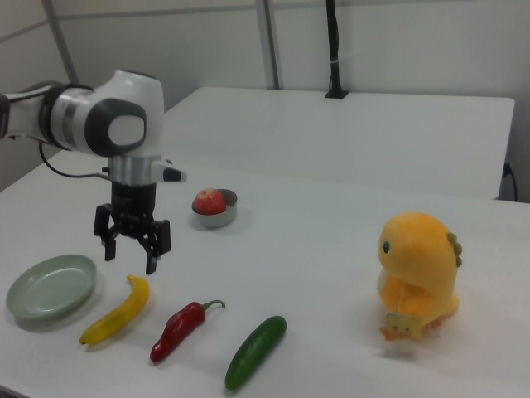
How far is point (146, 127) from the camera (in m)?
0.82
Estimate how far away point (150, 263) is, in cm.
89.6
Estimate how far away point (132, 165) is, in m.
0.83
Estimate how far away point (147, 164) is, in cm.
83.9
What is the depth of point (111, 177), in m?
0.84
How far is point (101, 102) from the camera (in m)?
0.73
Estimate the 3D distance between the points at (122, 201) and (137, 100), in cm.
17.7
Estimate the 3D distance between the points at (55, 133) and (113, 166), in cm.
11.2
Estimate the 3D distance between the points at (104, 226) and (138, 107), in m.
0.27
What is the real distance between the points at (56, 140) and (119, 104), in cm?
11.4
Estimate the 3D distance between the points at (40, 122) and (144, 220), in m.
0.23
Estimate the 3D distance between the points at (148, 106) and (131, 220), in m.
0.21
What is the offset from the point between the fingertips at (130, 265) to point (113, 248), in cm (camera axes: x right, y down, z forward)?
-3.6, -3.1, 1.2
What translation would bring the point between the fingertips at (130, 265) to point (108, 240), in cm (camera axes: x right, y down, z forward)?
-3.9, -4.6, -0.1
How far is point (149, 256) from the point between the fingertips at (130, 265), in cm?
6.1
